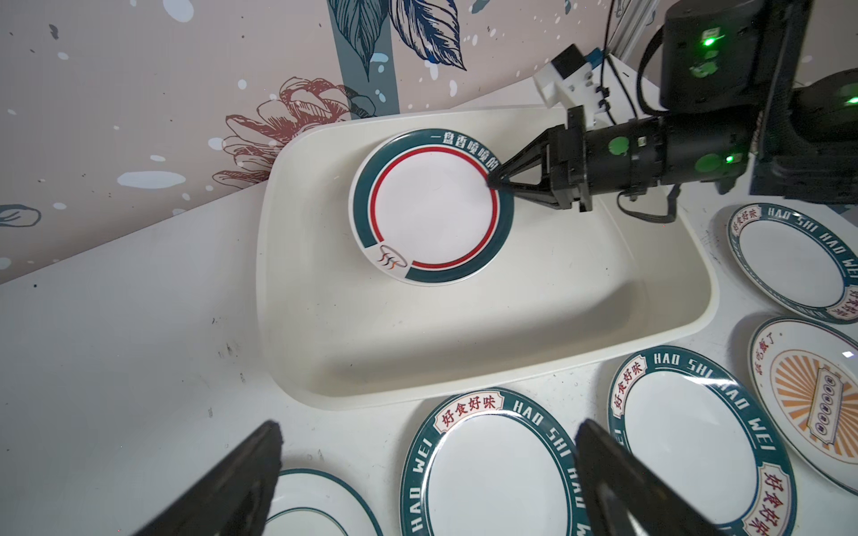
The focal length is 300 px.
please estimate depth for the plastic bin located at (464, 334)
(in cm) Number only.

36.1

please estimate depth for the white plate located at (431, 207)
(in cm) Number only.

35.5

How far is the plastic bin located at (464, 334) displaced sideways from the gripper fingers? (in cm)

right 4.8

Looking at the gripper, is the white plate located at (431, 207) off to its left or its right?

right

